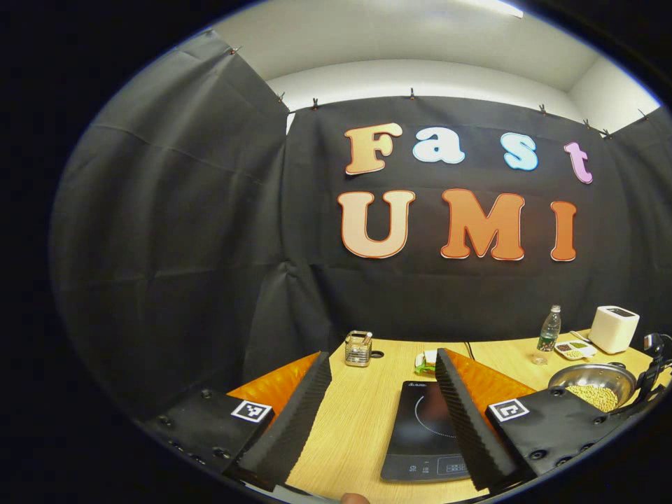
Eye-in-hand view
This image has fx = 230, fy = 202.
### Please report the distance between the lens and point (333,204). Reply in plain English.
108.9 centimeters from the camera.

### Can you tell how far point (397,209) is from the camera? Reply in plain English.
It's 96.1 centimeters away.

### Tell me how far it is between point (333,204) and point (322,302). Reply in plain English.
Approximately 55.6 centimeters.

### closest to cam between point (241,208) and point (322,302)? Reply in plain English.
The nearer one is point (241,208).

